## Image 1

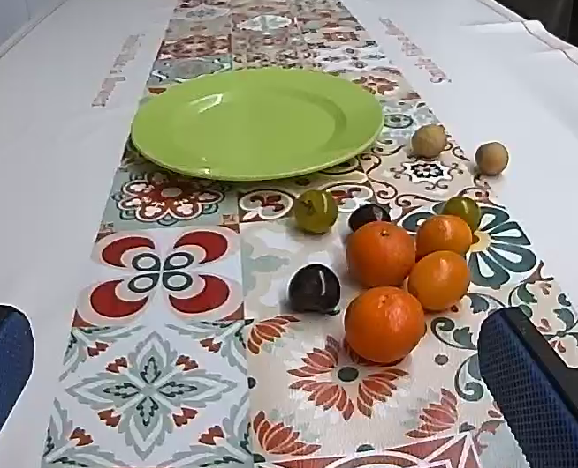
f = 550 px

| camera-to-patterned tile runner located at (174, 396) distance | 258 mm |
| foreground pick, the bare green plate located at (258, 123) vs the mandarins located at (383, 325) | The mandarins |
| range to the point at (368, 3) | 859 mm |
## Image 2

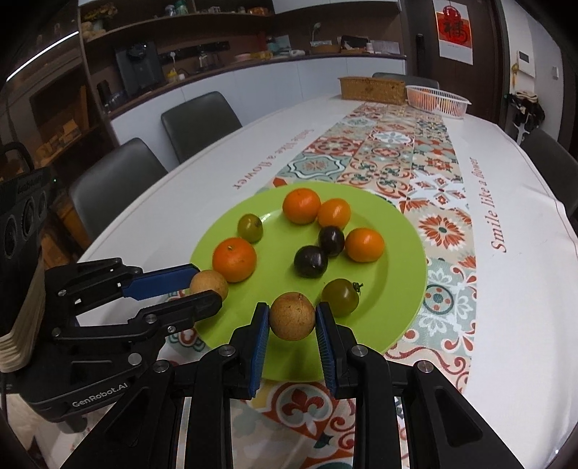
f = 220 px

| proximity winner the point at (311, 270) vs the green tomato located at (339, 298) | The green tomato located at (339, 298) |
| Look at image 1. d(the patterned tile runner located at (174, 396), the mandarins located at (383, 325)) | 107 mm |
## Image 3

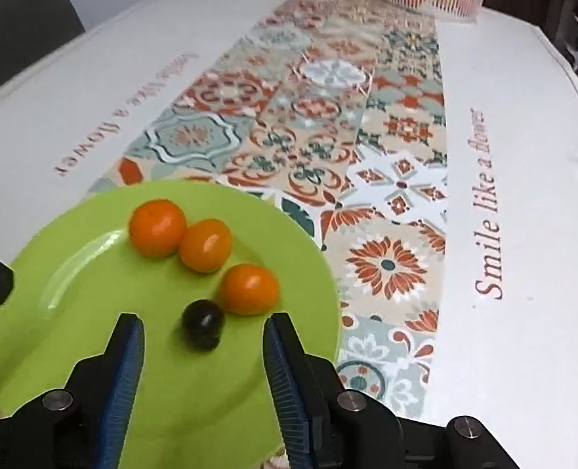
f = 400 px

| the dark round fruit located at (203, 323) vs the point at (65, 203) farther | The point at (65, 203) |
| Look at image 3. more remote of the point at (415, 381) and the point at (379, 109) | The point at (379, 109) |
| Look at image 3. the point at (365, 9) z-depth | 678 mm |
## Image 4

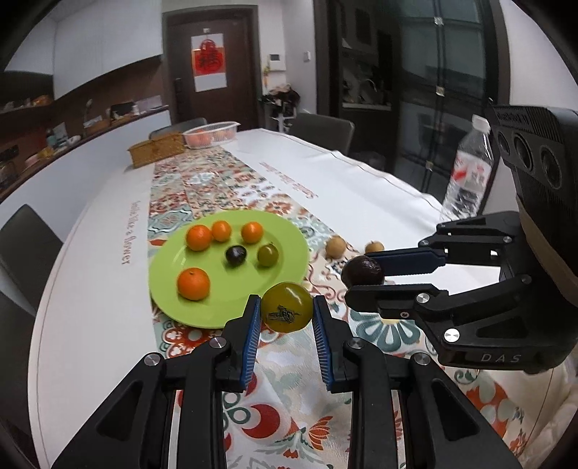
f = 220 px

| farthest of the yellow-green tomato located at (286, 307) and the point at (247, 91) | The point at (247, 91) |
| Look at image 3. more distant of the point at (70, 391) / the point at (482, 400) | The point at (482, 400) |
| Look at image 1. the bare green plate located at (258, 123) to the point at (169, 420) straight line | 307 mm |
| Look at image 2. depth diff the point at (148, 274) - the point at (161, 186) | -284 mm |
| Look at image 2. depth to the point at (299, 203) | 220 mm |
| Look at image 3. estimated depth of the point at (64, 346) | 214 mm |
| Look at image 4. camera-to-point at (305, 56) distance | 1500 mm |
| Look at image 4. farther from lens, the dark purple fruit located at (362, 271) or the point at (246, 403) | The point at (246, 403) |
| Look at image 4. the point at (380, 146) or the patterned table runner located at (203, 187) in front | The patterned table runner located at (203, 187) |
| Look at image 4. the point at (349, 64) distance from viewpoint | 2008 mm |
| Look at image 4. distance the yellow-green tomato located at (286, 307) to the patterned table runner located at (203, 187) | 481 mm |
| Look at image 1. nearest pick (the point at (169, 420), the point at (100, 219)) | The point at (169, 420) |
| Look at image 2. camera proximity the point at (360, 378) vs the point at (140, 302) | The point at (360, 378) |
